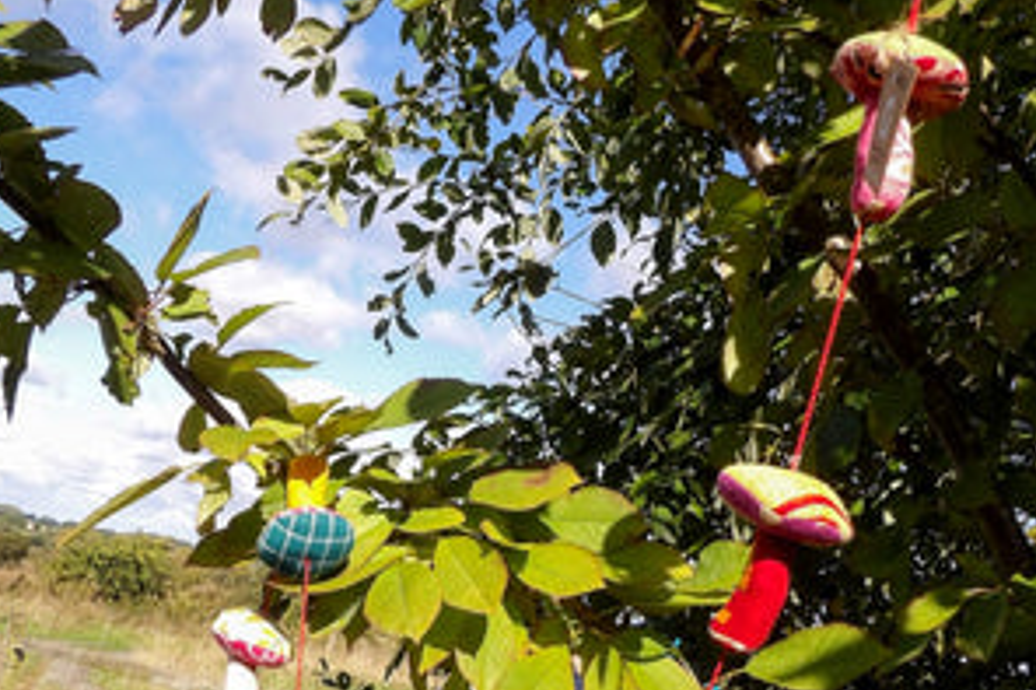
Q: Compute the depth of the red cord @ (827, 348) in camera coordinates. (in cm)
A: 48.7 centimetres
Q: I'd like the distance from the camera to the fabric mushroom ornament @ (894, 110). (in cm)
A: 48.1 centimetres
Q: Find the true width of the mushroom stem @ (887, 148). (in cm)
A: 2.1 centimetres
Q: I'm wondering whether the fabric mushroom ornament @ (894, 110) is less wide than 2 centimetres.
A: nope
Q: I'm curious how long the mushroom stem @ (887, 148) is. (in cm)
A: 6.5 centimetres
